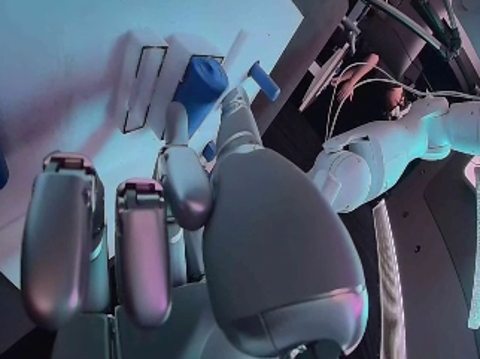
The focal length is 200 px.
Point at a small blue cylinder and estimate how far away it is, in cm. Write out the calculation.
Location: (203, 82)
Edges: (181, 82), (212, 105)
Apparent size = sqrt((212 - 181)^2 + (105 - 82)^2) = 39 px
True size: about 2.3 cm
Distance from the camera = focal length * true size / apparent size = 200 * 2.3 / 39 = 11.8 cm
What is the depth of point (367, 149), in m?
0.29
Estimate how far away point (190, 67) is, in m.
0.12
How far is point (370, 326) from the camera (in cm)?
121.5
